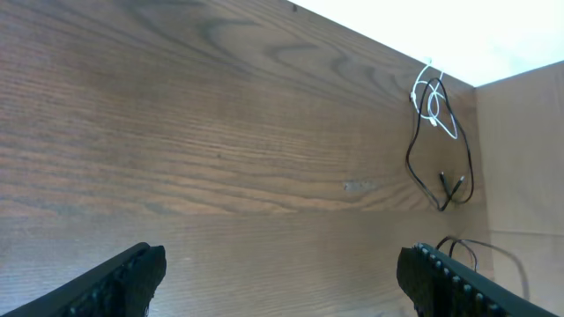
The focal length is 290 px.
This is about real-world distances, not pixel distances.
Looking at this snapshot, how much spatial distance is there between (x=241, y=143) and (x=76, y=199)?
199 millimetres

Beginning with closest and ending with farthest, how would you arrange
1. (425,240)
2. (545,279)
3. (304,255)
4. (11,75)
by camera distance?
1. (11,75)
2. (304,255)
3. (425,240)
4. (545,279)

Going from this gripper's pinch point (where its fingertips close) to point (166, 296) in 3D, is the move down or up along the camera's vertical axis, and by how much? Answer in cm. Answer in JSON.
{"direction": "down", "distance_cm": 12.3}

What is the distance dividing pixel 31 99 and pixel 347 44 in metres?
0.48

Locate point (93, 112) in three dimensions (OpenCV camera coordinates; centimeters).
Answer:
(-20.5, -5.0, 30.6)

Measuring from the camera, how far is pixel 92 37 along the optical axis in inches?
12.36

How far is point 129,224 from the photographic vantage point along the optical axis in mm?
312

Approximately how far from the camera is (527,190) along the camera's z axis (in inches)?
28.26

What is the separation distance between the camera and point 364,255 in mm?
500

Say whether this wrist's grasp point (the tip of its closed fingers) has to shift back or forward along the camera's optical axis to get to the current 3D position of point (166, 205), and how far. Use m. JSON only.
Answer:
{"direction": "forward", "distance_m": 0.240}

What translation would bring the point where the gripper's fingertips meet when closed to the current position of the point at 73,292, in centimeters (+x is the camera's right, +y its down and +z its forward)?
(-4.5, -0.4, -3.3)

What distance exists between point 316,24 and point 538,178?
0.67 metres

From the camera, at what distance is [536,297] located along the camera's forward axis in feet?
2.26

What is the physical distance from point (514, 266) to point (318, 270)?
24.30 inches

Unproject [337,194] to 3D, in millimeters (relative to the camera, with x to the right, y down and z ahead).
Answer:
(89, 60, 483)

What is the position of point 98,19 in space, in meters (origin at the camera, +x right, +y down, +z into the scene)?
(-0.209, -0.156, 0.319)

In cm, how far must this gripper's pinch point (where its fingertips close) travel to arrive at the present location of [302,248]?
35.3

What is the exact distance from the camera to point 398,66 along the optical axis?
630 mm

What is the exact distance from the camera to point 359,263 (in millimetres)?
491

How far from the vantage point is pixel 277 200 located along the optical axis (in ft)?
1.37

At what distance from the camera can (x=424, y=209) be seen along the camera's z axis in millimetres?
615

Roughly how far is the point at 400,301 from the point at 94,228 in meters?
0.52

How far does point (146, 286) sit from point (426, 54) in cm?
73.1

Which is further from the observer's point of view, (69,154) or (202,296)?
(202,296)

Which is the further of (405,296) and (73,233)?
(405,296)

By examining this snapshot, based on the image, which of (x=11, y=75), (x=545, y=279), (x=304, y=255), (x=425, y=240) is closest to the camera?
(x=11, y=75)

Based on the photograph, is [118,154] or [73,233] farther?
[118,154]
